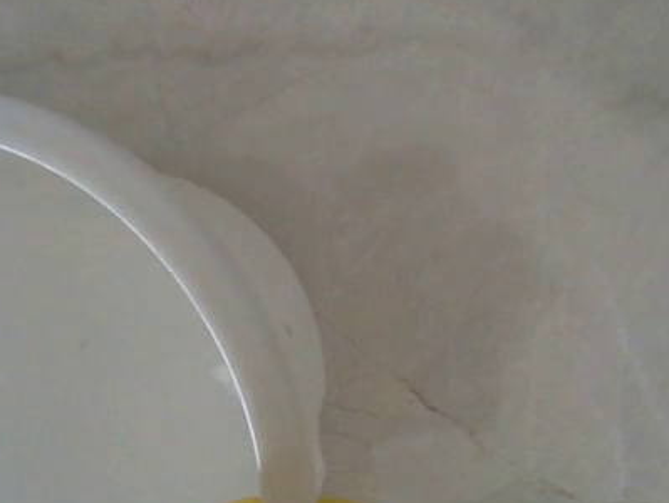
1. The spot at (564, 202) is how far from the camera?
15.0 cm
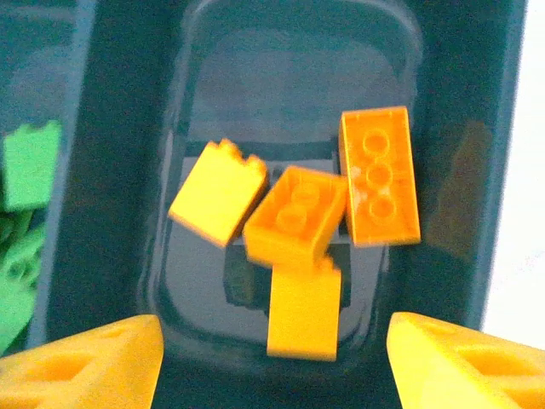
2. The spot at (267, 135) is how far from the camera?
19.0 cm
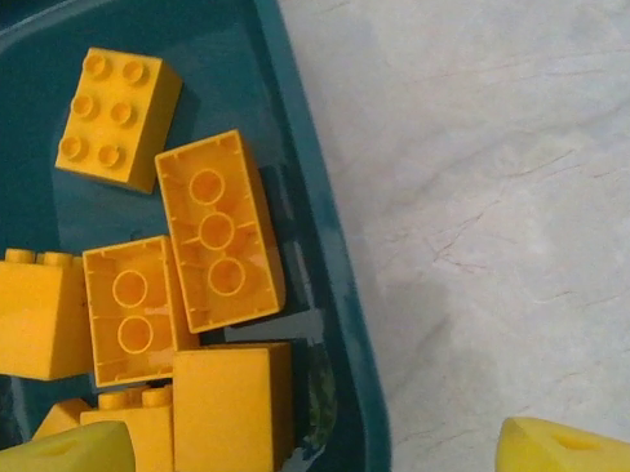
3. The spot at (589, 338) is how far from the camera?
17.0 cm
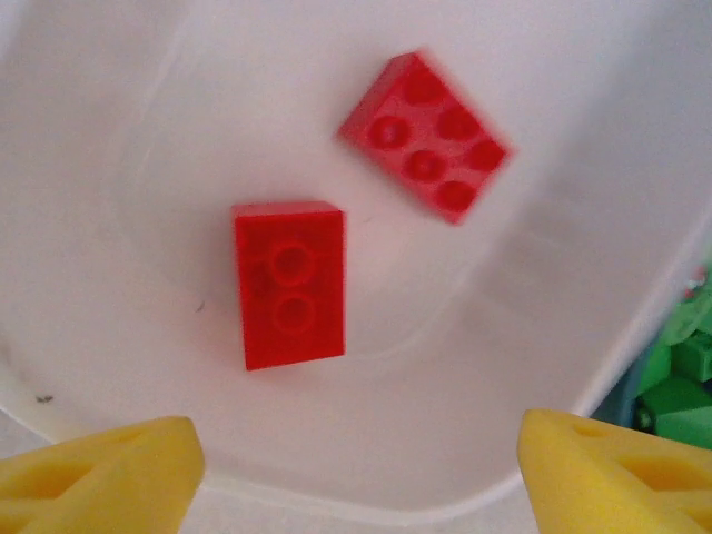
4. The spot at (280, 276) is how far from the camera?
13.0 cm
